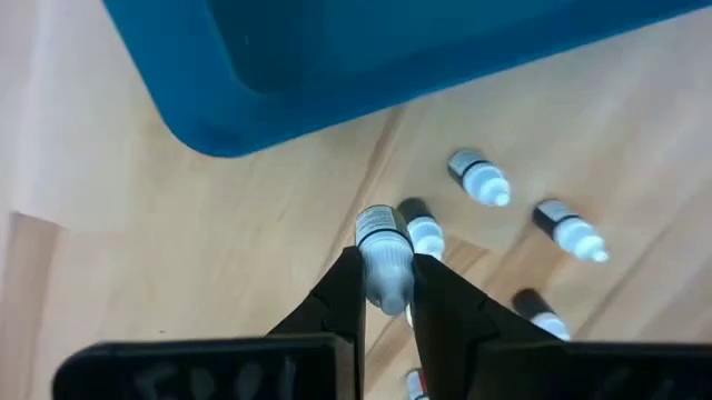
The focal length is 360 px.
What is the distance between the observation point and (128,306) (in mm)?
216

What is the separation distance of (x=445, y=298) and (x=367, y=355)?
0.631ft

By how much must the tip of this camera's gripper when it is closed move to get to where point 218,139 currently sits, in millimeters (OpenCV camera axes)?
(-59, -41, 15)

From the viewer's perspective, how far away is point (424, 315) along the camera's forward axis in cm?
8.5

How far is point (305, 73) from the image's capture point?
6.69 inches

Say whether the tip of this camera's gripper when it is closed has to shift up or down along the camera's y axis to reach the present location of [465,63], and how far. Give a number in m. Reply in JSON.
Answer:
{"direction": "up", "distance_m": 0.072}

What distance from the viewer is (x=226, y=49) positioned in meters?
0.162

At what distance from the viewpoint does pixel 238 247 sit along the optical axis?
0.206 metres

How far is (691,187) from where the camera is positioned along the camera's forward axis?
21.4cm

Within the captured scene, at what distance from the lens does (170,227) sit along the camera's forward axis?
197 mm

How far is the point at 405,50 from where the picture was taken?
169 mm

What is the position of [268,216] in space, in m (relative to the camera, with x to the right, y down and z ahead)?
(-0.050, 0.007, 0.199)

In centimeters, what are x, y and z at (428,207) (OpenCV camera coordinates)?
(4.0, 0.2, 20.5)

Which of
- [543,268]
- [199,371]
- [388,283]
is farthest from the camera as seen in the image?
[543,268]

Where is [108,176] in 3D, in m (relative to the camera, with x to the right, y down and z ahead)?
(-0.129, -0.014, 0.183)

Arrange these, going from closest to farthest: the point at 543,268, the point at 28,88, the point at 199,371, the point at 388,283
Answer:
the point at 199,371 < the point at 388,283 < the point at 28,88 < the point at 543,268

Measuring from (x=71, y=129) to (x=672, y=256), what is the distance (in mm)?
358

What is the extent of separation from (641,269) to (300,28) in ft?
0.844

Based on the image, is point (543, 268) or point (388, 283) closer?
point (388, 283)

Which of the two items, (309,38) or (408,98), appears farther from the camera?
(309,38)

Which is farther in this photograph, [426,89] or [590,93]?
[590,93]

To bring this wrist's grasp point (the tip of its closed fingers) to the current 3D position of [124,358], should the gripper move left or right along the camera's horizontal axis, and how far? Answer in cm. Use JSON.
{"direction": "left", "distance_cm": 3.3}

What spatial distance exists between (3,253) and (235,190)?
13.4cm

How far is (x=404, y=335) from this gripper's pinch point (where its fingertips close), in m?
0.152

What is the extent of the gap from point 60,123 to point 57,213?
5.0cm

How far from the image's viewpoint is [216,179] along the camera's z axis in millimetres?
189

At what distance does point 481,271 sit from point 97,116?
226 mm
